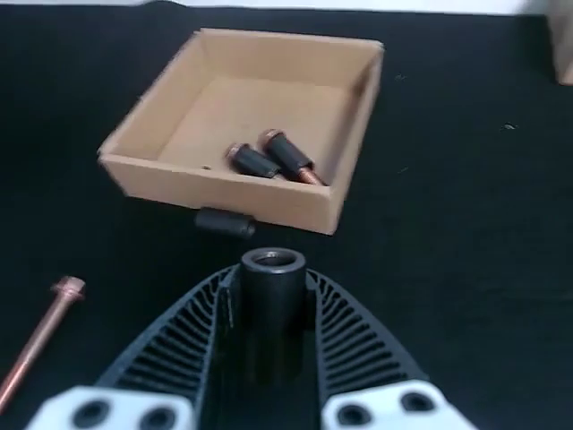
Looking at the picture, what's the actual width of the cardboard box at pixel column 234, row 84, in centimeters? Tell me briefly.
Edge to edge, the cardboard box at pixel column 234, row 84 spans 16.9 centimeters.
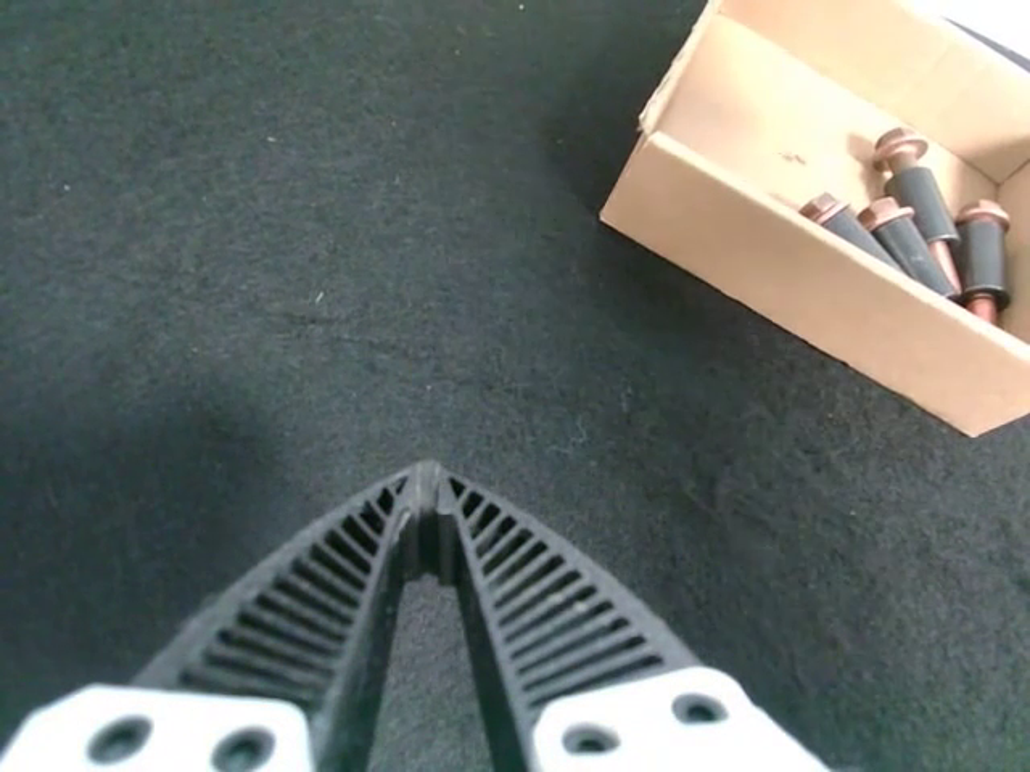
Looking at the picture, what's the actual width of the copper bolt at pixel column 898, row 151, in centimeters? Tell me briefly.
Edge to edge, the copper bolt at pixel column 898, row 151 spans 1.9 centimeters.
